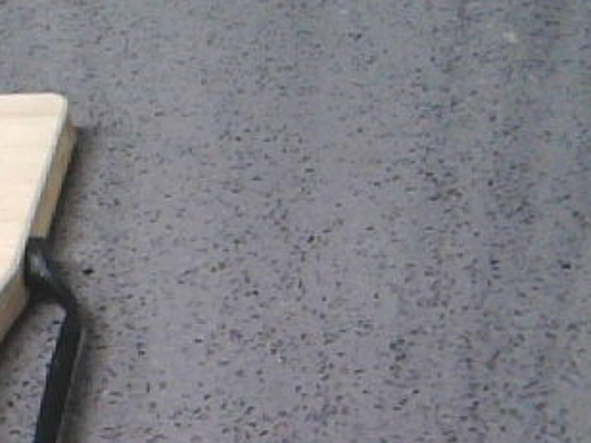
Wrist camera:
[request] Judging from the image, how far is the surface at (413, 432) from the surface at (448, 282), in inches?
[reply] 2.4 in
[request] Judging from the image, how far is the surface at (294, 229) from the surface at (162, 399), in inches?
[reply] 3.3 in
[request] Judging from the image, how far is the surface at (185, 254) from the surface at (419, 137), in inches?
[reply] 4.1 in
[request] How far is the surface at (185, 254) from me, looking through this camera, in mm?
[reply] 306 mm
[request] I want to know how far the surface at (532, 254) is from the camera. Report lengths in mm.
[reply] 303 mm
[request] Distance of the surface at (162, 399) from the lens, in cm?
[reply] 25.8 cm
